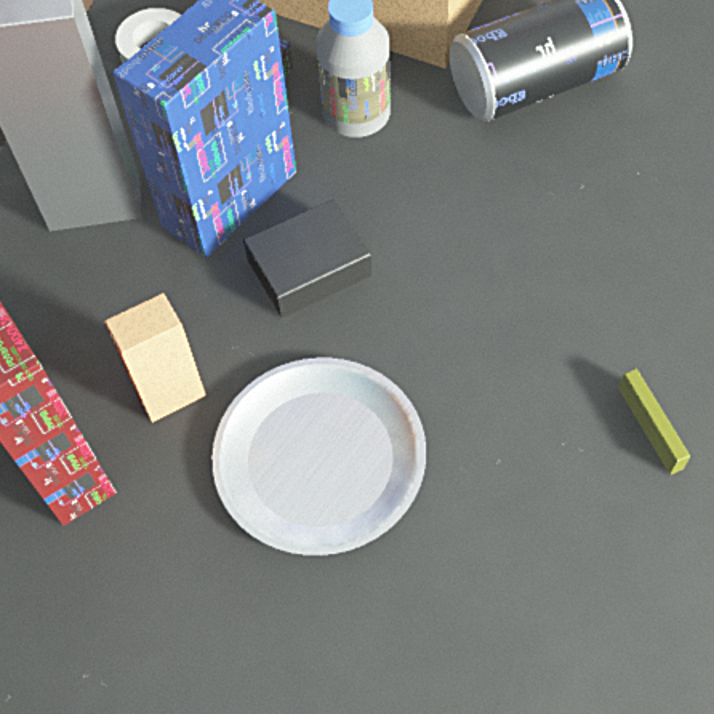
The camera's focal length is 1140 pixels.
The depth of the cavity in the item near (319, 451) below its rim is 0.009 m.
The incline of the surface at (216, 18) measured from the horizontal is 0 deg.
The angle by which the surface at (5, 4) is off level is 0 deg.
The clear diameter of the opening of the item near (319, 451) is 0.124 m.
